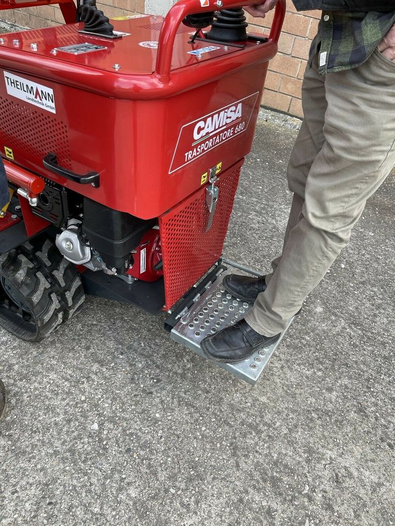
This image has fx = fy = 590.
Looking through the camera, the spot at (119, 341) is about 2.1 meters away.
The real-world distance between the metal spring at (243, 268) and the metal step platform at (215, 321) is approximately 0.3 meters.
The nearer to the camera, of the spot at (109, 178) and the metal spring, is the spot at (109, 178).
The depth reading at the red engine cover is 2.0 meters.
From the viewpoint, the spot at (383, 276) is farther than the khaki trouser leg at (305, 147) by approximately 0.6 meters.
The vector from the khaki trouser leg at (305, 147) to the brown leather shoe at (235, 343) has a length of 0.7 meters.
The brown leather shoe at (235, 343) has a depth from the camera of 1.9 meters.
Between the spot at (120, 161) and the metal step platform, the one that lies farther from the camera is the metal step platform.
